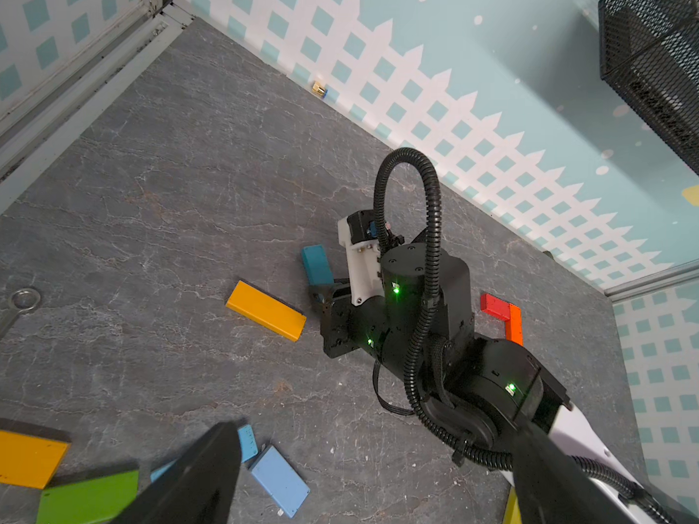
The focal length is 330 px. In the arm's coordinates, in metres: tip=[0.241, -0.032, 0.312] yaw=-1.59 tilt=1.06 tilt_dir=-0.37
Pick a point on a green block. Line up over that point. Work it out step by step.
Green block: pixel (87, 503)
Where the gripper would land: (215, 444)
Error right in the picture ≈ -0.088 m
Error up in the picture ≈ -0.038 m
Picture right, in the arm's axes = (cos(yaw), sin(yaw)) = (cos(-1.59), sin(-1.59)) = (-0.019, -1.000)
Picture up, in the arm's axes = (-sin(yaw), cos(yaw)) = (1.000, -0.019)
Move = error right × picture right + error up × picture up = -0.088 × (-0.019, -1.000) + (-0.038) × (1.000, -0.019) = (-0.036, 0.089) m
New position = tip + move = (0.241, -0.032) + (-0.036, 0.089) = (0.205, 0.057) m
Length of the move = √((-0.036)² + 0.089²) = 0.096 m
Lined up before moving (within 0.02 m)? 0.096 ≥ 0.02, so no
